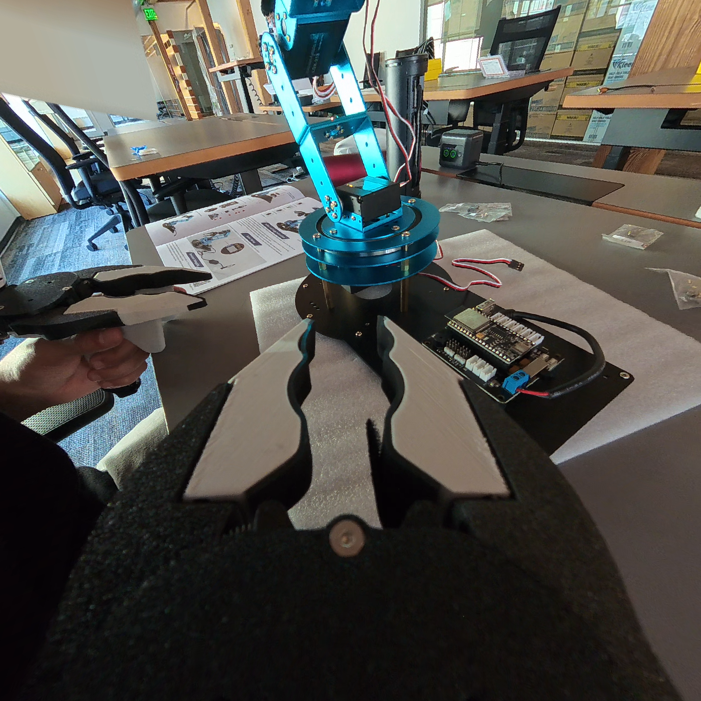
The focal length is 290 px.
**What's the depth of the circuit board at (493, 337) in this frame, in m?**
0.191

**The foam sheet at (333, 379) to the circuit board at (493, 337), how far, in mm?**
116

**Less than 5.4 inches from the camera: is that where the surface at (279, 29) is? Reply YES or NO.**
NO.

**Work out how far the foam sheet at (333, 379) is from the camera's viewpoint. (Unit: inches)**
9.0

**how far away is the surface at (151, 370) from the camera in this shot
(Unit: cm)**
130.8

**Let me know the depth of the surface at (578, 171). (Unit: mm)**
524

